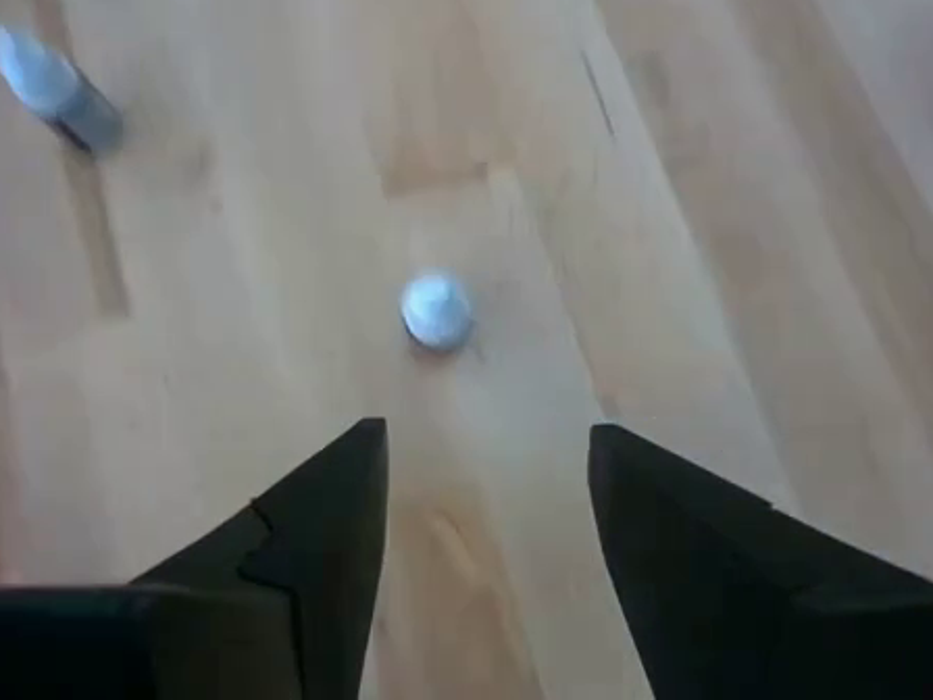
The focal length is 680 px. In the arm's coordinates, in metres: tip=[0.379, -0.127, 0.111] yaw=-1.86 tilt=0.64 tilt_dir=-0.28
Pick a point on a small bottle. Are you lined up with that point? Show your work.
Small bottle: at (55, 88)
Going straight down, the gripper lands at: (467, 488)
Gap right in the picture ≈ -0.117 m
Gap up in the picture ≈ 0.108 m
Picture right, in the arm's axes = (cos(yaw), sin(yaw)) = (cos(-1.86), sin(-1.86)) = (-0.285, -0.958)
Picture up, in the arm's axes = (-sin(yaw), cos(yaw)) = (0.958, -0.285)
Move = gap right × picture right + gap up × picture up = -0.117 × (-0.285, -0.958) + 0.108 × (0.958, -0.285) = (0.137, 0.081) m
Target = tip + move = (0.379, -0.127) + (0.137, 0.081) = (0.516, -0.046) m
Length of the move = √(0.137² + 0.081²) = 0.159 m
Lined up (within 0.02 m)? 0.159 ≥ 0.02, so no
